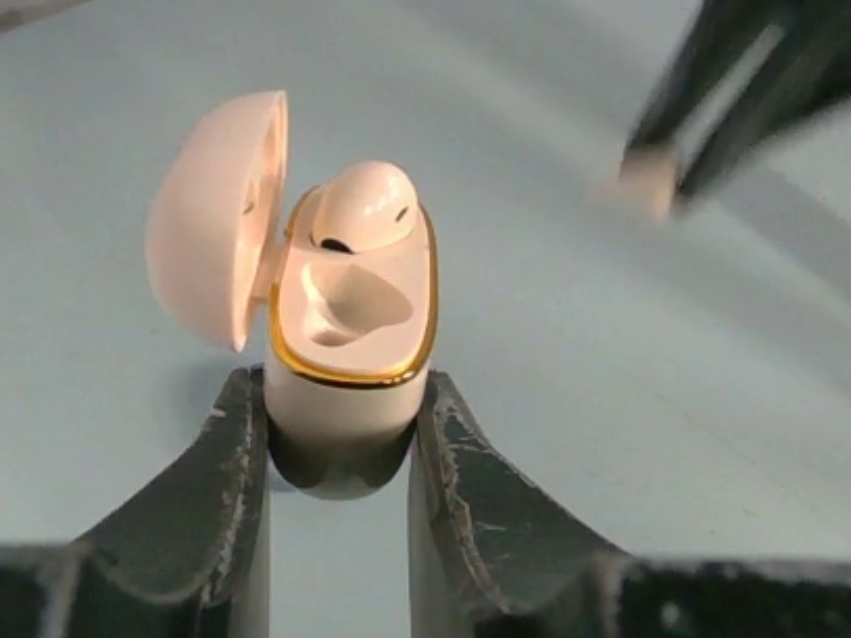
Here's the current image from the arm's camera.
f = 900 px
The direction the domed hinged lid must move sideways to be horizontally centred in the image is right.
Horizontal move in the image needed to bring the domed hinged lid to the cream case at <343, 272>: right.
In this photo, the way the earbud must go, left or right, to reach the domed hinged lid is left.
